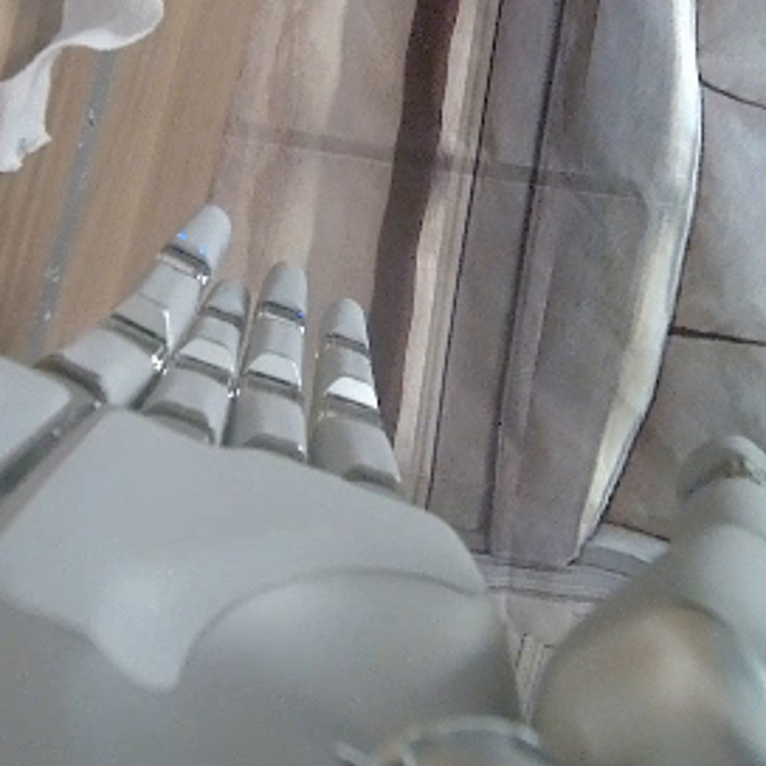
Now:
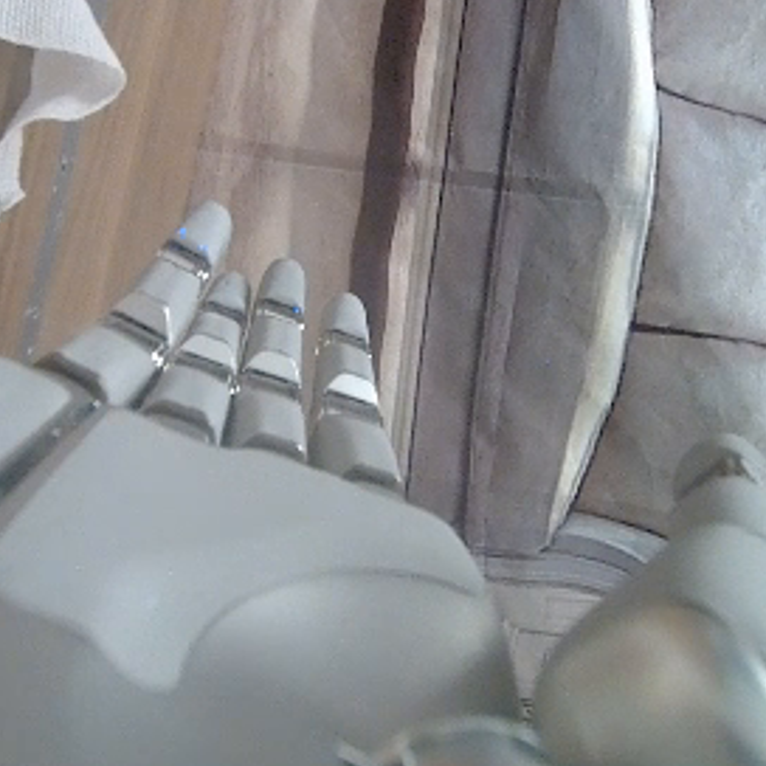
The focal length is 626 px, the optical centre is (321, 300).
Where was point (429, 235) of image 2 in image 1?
[459, 229]
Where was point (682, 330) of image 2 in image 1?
[725, 336]
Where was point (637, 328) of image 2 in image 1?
[677, 331]
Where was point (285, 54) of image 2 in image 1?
[315, 40]
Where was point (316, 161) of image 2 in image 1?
[344, 150]
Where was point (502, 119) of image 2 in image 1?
[538, 111]
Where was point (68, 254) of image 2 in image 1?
[92, 219]
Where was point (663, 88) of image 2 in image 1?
[707, 84]
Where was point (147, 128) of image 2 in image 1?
[176, 99]
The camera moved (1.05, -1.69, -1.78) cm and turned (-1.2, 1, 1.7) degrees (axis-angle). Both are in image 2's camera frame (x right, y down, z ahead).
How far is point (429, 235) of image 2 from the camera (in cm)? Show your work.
Same point in image 1: (459, 229)
Lens distortion: small
With the camera's turn undone = (459, 229) rotated by (1.2, -1, -1.7) degrees = (446, 212)
Shift in y = 212 - 235 = -23 px
Pixels from centre = 212 - 300 = -88 px
Depth = (focal length × move down - pixels from centre × move ahead) / shift = (626 × (-1.69) - (-88) × (-1.78)) / (-23) = (-1057.94 - 156.64) / (-23) = -1214.58 / (-23) = 52.8 cm
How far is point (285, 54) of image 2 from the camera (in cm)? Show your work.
Same point in image 1: (315, 40)
Lens distortion: small, but non-square pixels can throw off triangulation
Depth by eye ≈ 54.5 cm
